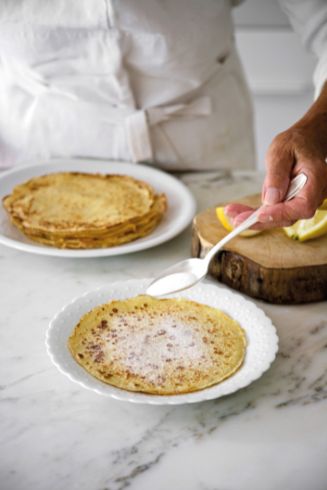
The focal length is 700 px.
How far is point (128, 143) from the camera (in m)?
1.02
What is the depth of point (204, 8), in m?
0.95
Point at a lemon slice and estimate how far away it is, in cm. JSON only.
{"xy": [229, 224], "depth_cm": 82.2}
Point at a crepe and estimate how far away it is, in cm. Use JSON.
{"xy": [158, 344], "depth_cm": 67.2}
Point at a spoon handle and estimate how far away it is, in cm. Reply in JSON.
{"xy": [253, 216], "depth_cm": 74.6}
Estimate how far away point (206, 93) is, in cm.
103.5
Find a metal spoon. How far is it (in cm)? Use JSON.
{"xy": [200, 266], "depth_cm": 74.8}
